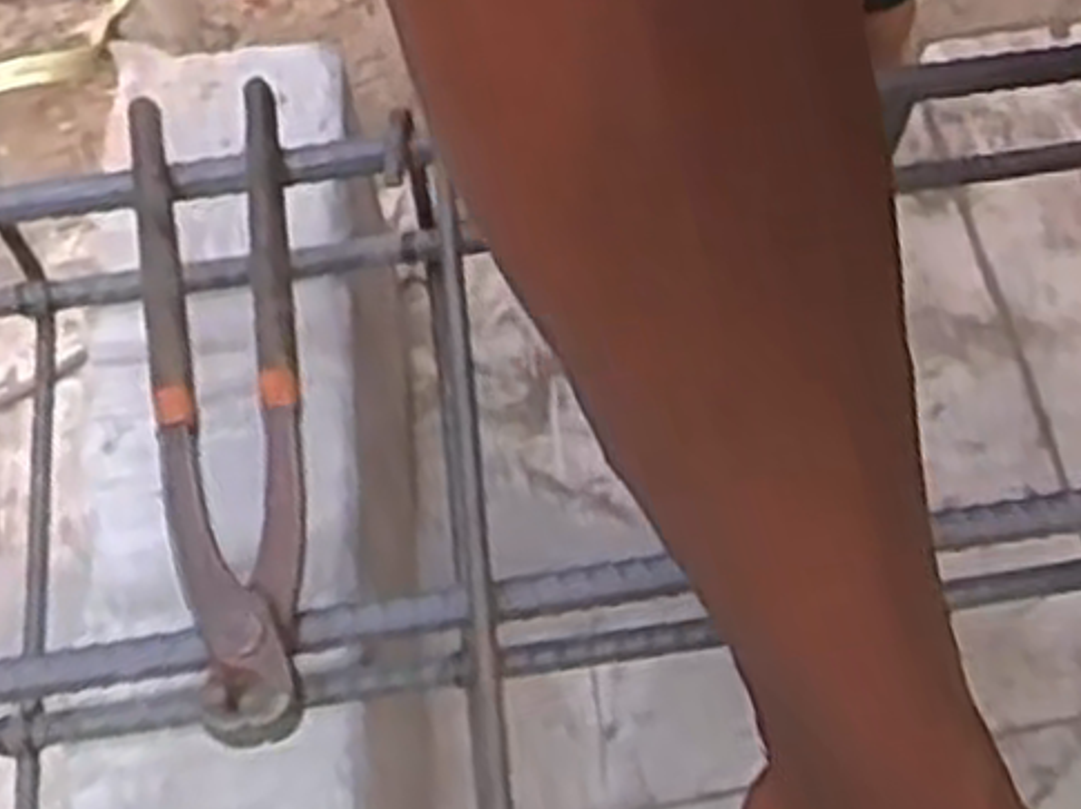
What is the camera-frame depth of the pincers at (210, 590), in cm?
50.8
